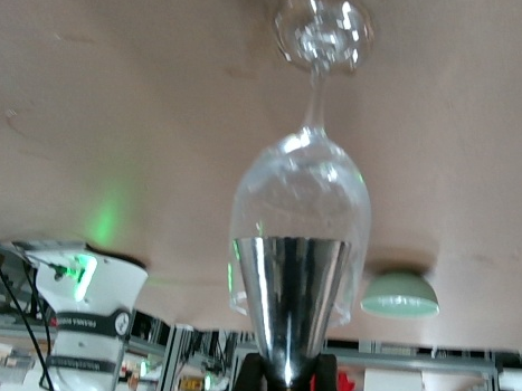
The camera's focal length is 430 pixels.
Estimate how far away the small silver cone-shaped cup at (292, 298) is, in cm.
14.0
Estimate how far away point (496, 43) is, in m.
0.29
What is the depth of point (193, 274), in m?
0.89
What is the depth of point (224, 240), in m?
0.69
